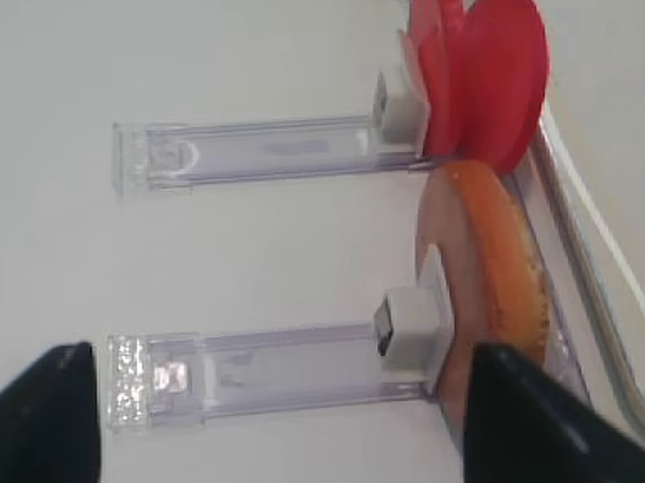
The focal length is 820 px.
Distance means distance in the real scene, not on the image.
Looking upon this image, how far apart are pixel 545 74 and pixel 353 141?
0.105 m

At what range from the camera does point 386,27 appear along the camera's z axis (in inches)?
17.44

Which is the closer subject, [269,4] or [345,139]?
[345,139]

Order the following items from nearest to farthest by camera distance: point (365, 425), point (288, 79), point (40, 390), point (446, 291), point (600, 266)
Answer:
point (40, 390) < point (446, 291) < point (365, 425) < point (600, 266) < point (288, 79)

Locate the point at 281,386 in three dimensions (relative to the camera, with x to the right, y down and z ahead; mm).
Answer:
(-17, 58, 332)

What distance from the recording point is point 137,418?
0.322 metres

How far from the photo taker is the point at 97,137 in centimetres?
39.3

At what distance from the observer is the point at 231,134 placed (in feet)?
1.310

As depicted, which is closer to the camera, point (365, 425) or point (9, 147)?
point (365, 425)

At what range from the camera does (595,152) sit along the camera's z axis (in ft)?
1.323

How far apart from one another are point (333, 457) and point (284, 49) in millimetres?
217

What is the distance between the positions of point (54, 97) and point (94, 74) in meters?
0.025

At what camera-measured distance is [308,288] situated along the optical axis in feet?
1.170

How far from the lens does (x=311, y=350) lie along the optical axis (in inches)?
13.40

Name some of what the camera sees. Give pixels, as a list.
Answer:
- clear plastic rack (243,371)

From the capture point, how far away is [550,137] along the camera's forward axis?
0.406 m

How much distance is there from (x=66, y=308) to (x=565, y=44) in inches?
11.40

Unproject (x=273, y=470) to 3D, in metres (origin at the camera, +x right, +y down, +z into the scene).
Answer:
(-0.019, 0.086, 0.315)
